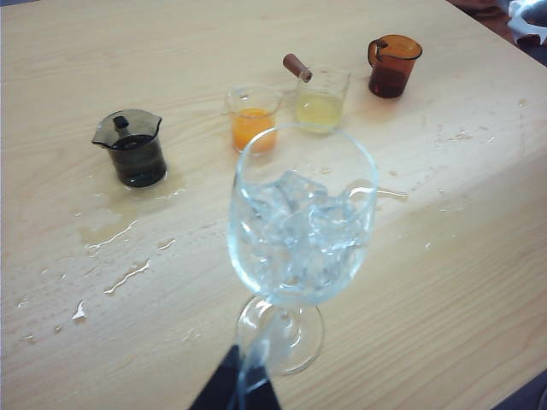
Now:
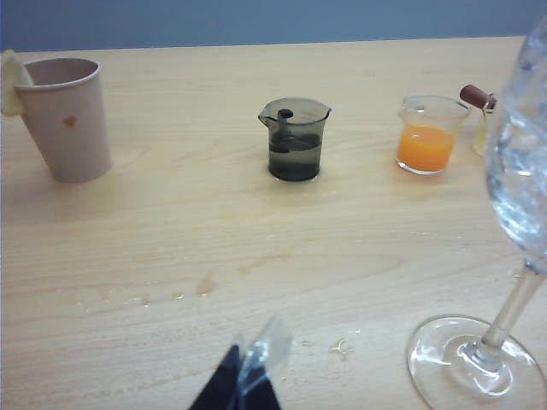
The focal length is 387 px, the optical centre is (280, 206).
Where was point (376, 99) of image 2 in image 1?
[216, 64]
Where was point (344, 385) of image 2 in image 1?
[194, 364]
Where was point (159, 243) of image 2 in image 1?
[30, 282]
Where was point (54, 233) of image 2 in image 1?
out of view
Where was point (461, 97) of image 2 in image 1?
[284, 65]
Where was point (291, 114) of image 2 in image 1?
[127, 124]
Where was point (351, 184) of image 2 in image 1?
[195, 179]
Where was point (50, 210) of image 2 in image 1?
out of view
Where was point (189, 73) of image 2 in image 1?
[14, 53]
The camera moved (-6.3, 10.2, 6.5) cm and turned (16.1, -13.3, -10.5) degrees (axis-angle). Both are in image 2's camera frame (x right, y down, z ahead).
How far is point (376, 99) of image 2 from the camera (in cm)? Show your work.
Match in image 1: (216, 64)
Lens distortion: small
Without the rotation = (216, 64) rotated by (-16.1, 13.3, 10.5) degrees = (323, 178)
Disparity in y = 178 - 99 = 79 px
Pixels from centre = 178 - 206 = -28 px
Depth = (focal length * move down - pixels from centre * move ahead) / disparity = (387 * 10.2 - (-28) * 6.5) / 79 = (3947.4 - (-182)) / 79 = 4129.4 / 79 = 52.3 cm
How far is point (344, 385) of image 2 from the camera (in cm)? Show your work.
Match in image 1: (194, 364)
Lens distortion: small
Without the rotation = (194, 364) rotated by (-16.1, 13.3, 10.5) degrees = (237, 488)
Disparity in x = 237 - 344 = -107 px
Pixels from centre = 237 - 280 = -43 px
Depth = (focal length * move right - pixels from centre * move ahead) / disparity = (387 * (-6.3) - (-43) * 6.5) / (-107) = (-2438.1 - (-279.5)) / (-107) = -2158.6 / (-107) = 20.2 cm
